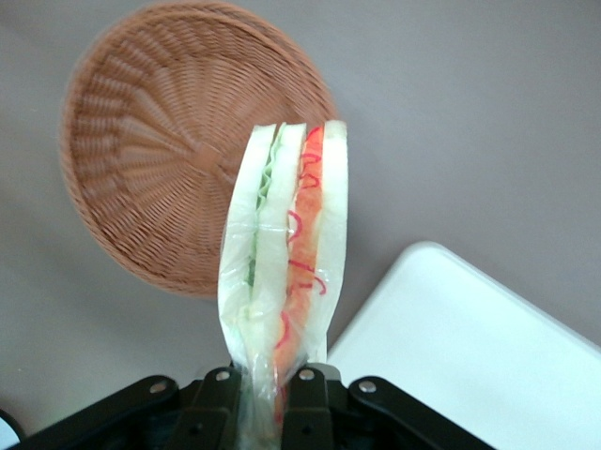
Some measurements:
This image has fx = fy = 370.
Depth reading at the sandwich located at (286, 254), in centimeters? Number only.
14.0
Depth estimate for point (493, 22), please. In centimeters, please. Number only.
36.3
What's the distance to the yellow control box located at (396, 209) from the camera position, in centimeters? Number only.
not in the image
